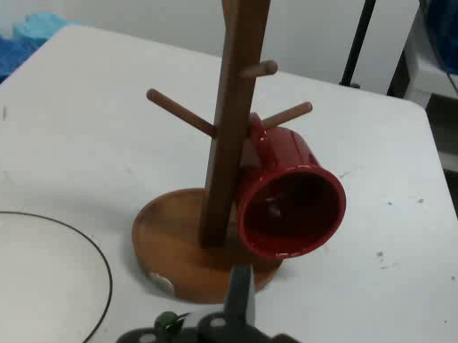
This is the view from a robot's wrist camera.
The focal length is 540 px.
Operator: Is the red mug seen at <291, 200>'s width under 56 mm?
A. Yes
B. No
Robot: B.
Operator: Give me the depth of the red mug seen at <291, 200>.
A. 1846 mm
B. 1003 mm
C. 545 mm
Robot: C.
